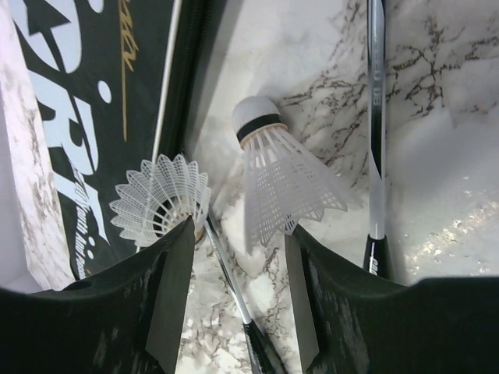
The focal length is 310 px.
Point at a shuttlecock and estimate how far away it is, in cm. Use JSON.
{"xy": [284, 187], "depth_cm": 14.6}
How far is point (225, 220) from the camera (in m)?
0.234
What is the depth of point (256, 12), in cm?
15.4
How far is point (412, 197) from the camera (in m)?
0.146
